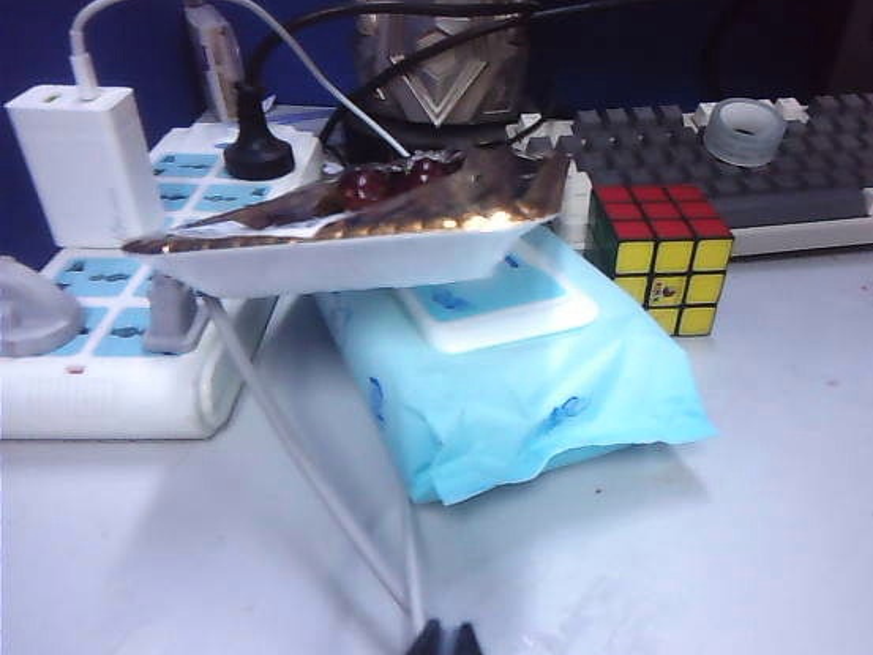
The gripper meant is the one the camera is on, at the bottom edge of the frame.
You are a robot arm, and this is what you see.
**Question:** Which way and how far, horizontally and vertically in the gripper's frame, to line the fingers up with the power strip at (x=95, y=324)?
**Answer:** Left: 16.8 cm, down: 5.9 cm

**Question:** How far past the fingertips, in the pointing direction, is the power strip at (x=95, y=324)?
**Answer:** 19.8 cm

